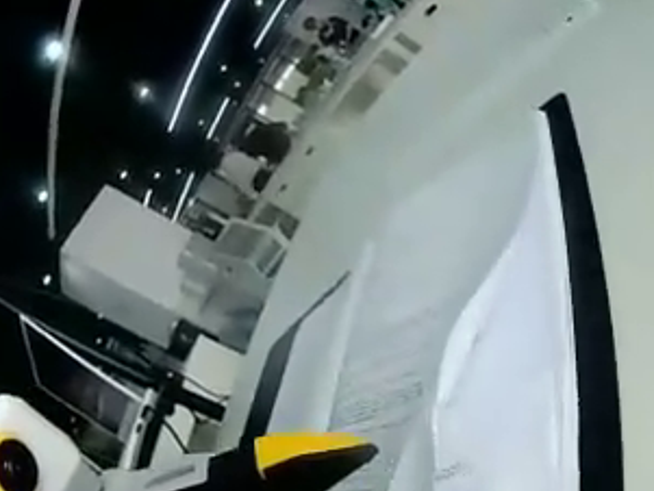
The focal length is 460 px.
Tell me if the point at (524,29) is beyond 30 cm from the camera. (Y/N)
Y
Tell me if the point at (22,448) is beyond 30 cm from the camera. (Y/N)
N
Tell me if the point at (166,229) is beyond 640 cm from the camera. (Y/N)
N
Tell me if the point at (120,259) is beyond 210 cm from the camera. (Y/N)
Y
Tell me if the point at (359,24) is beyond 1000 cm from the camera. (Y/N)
N
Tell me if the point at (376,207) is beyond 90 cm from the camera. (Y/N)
N
